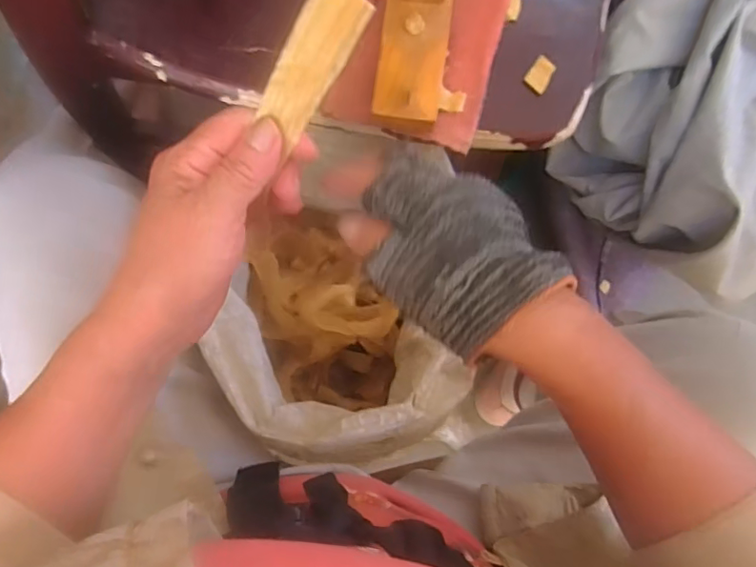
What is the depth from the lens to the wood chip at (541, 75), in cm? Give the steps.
Opposite edges: (550, 60), (529, 89)
Actual span across the view ≈ 2.6 cm
Apparent span = √((550 − 529)² + (89 − 60)²) = 36 px
Focal length ≈ 550 px
Depth = focal length × actual span / apparent span = 550 × 2.6 / 36 = 39.7 cm
